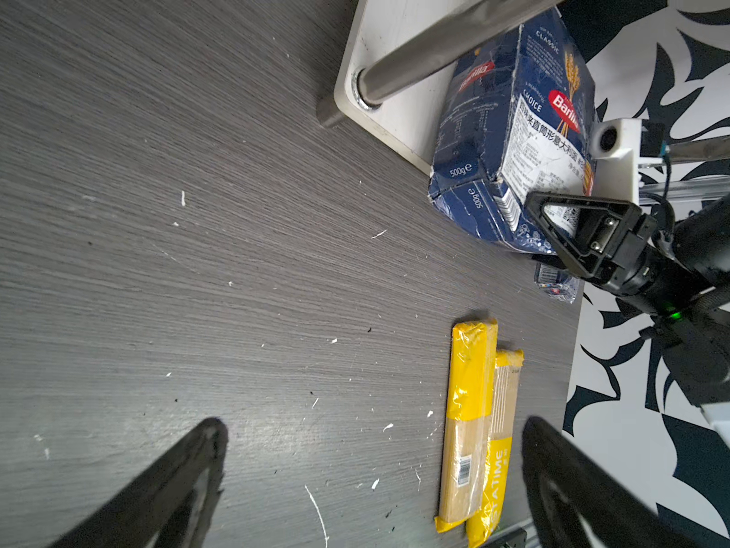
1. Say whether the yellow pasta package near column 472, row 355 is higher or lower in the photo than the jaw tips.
higher
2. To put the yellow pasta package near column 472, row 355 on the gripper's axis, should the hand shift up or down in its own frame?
down
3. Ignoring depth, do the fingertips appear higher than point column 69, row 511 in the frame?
yes
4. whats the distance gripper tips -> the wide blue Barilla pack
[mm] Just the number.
237
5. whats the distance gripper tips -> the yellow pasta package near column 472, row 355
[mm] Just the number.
369
